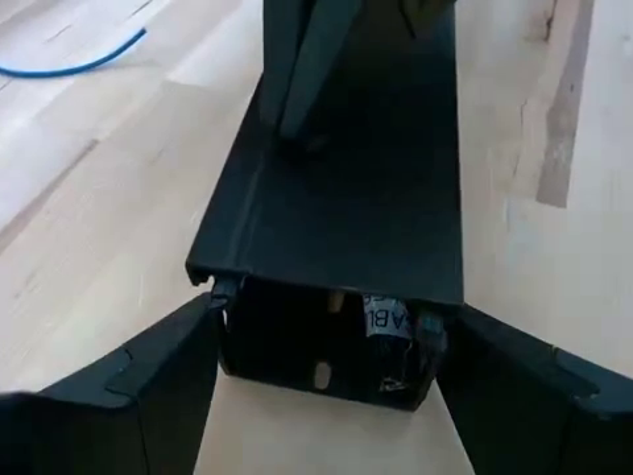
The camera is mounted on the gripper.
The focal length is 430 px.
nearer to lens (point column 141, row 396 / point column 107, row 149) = point column 141, row 396
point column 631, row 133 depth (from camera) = 0.169 metres
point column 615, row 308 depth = 0.127 metres
